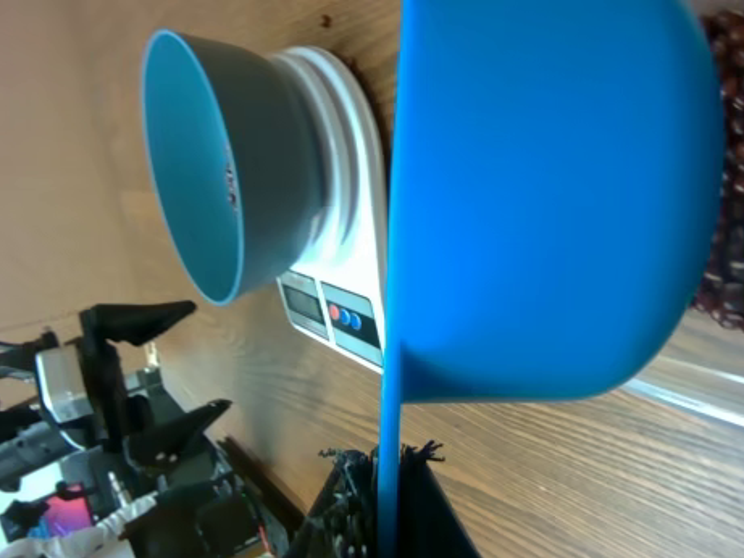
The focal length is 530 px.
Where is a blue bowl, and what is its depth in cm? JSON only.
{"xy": [229, 131], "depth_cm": 25.8}
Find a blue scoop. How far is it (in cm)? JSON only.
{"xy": [559, 137], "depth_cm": 8.5}
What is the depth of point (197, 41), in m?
0.280
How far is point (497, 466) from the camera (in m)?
0.317
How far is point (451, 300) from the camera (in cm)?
8.6
